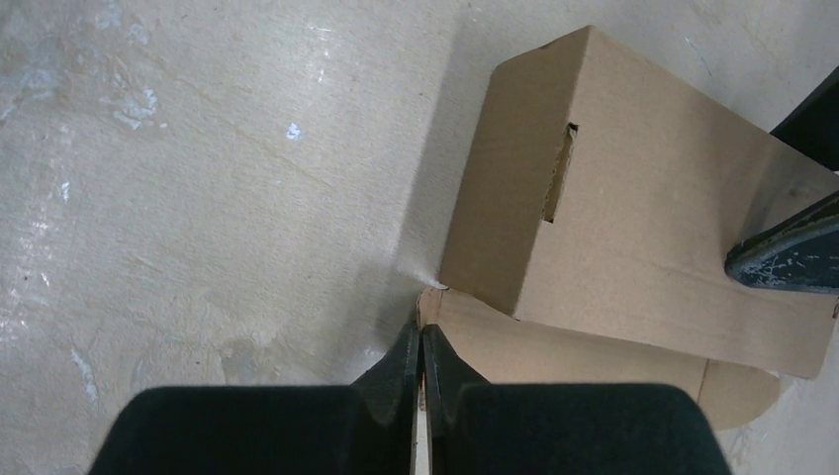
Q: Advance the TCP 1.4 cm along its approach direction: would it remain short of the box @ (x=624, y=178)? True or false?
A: true
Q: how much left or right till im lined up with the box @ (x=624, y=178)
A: right: 6.6 cm
